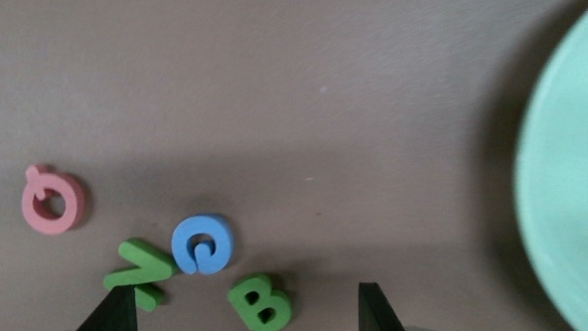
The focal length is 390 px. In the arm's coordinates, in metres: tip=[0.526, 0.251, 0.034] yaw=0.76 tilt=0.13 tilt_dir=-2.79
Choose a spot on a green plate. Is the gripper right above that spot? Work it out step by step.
Green plate: at (551, 169)
Where the gripper would land: (260, 259)
Offset right in the image: about 0.139 m
Offset up in the image: about 0.047 m
Image right, in the arm's axes = (cos(yaw), sin(yaw)) = (cos(0.76), sin(0.76)) = (0.725, 0.689)
Image up, in the arm's axes = (-sin(yaw), cos(yaw)) = (-0.689, 0.725)
Move = offset right * image right + offset up * image up = 0.139 * (0.725, 0.689) + 0.047 * (-0.689, 0.725) = (0.068, 0.130) m
Goal = tip + move = (0.526, 0.251) + (0.068, 0.130) = (0.594, 0.381) m
Distance to move = sqrt(0.068^2 + 0.130^2) = 0.147 m
Lined up (within 0.02 m)? 0.147 >= 0.02, so no
